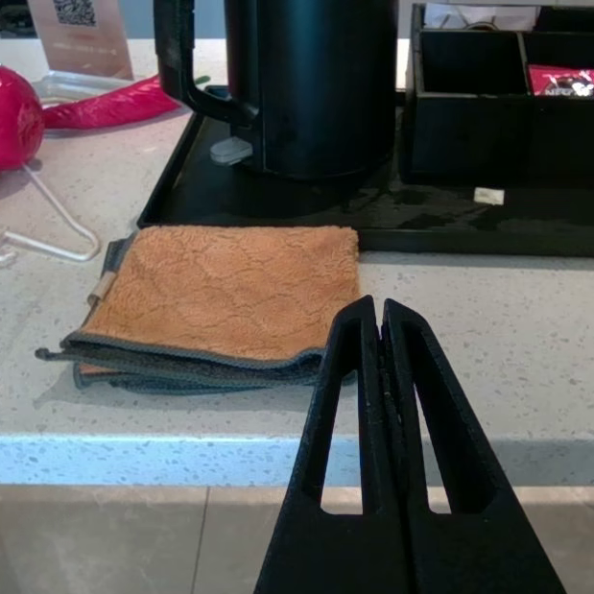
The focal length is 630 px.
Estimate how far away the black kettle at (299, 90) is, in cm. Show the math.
Actual size ≈ 16.8 cm
Opposite edges: (165, 90), (394, 90)
Apparent size = 394 - 165 = 229 px
Distance from the camera = focal length * actual size / apparent size = 630 * 16.8 / 229 = 46.2 cm
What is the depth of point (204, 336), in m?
0.315
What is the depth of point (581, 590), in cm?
116.4
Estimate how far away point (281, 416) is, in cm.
29.9
